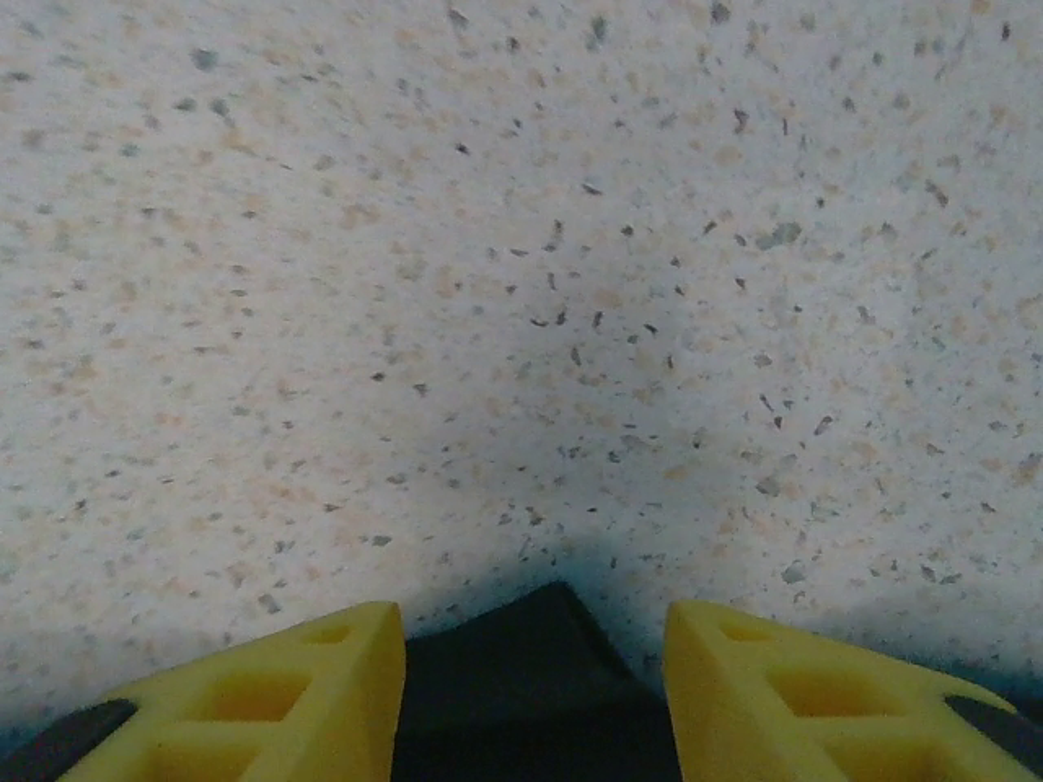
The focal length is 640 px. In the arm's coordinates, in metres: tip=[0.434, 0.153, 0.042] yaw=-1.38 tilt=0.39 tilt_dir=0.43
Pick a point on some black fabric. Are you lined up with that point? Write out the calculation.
Black fabric: pixel (523, 693)
Going straight down, the gripper lands at: (547, 567)
Gap right in the image ≈ -0.004 m
Gap up in the image ≈ -0.022 m
Image right, in the arm's axes = (cos(yaw), sin(yaw)) = (cos(-1.38), sin(-1.38)) = (0.190, -0.982)
Image up, in the arm's axes = (-sin(yaw), cos(yaw)) = (0.982, 0.190)
Move = gap right × image right + gap up × image up = -0.004 × (0.190, -0.982) + (-0.022) × (0.982, 0.190) = (-0.022, 0.000) m
Target = tip + move = (0.434, 0.153) + (-0.022, 0.000) = (0.412, 0.153) m
Length of the move = √((-0.022)² + 0.000²) = 0.022 m
Lined up (within 0.02 m)? 0.022 ≥ 0.02, so no
